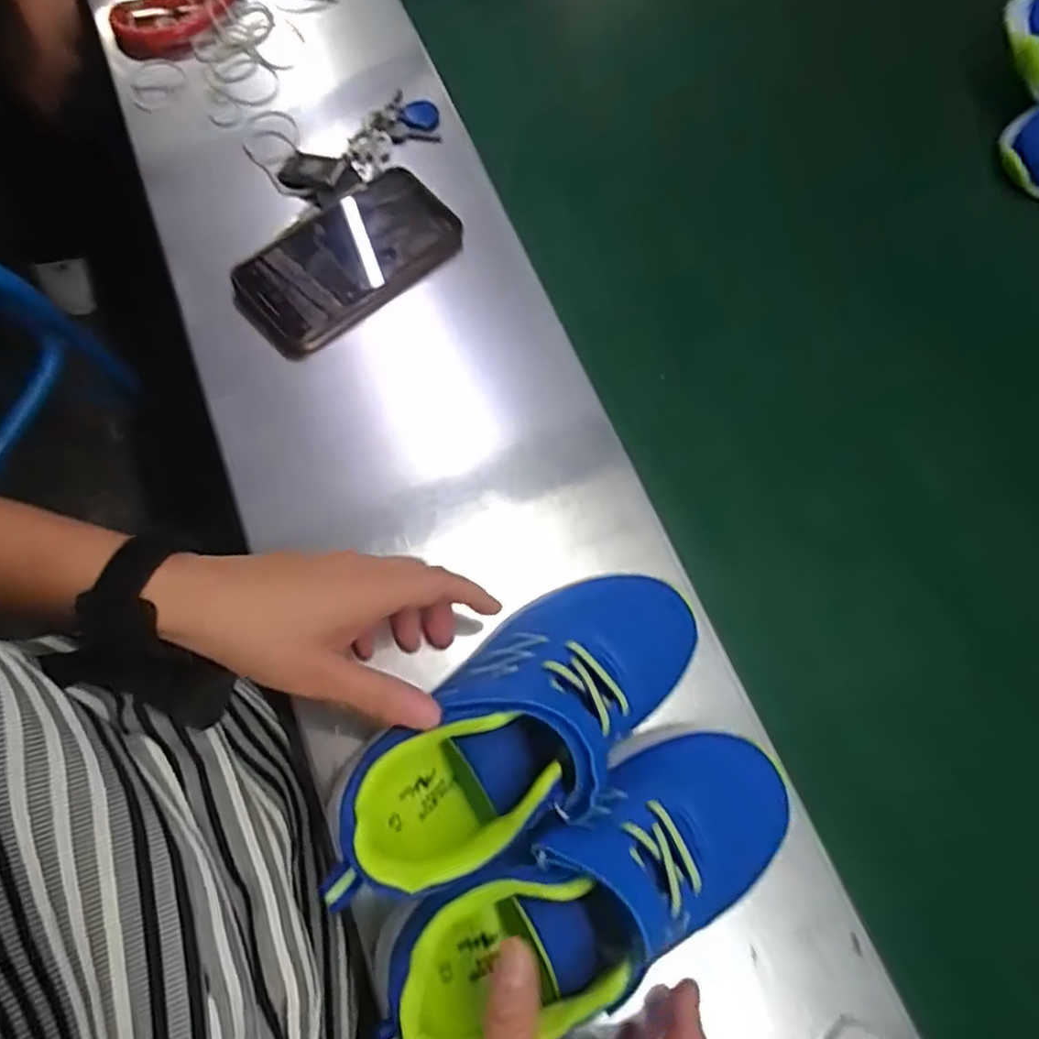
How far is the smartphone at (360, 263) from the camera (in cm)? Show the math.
Opposite edges: (253, 325), (439, 198)
Actual size parallel to the image plane ≈ 15.3 cm
Size in pixels = √((439 − 253)² + (325 − 198)²) = 225 px
Focal length ≈ 670 px
Depth = focal length × actual size ÷ size in pixels = 670 × 15.3 ÷ 225 = 45.6 cm
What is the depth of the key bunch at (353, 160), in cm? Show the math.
Opposite edges: (286, 193), (437, 107)
Actual size parallel to the image plane ≈ 12.8 cm
Size in pixels = √((437 − 286)² + (193 − 107)²) = 174 px
Depth = focal length × actual size ÷ size in pixels = 670 × 12.8 ÷ 174 = 49.3 cm
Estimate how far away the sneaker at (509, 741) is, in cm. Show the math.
Opposite edges: (330, 907), (678, 592)
Actual size parallel to the image plane ≈ 22.0 cm
Size in pixels = √((678 − 330)² + (907 − 592)²) = 469 px
Depth = focal length × actual size ÷ size in pixels = 670 × 22.0 ÷ 469 = 31.4 cm
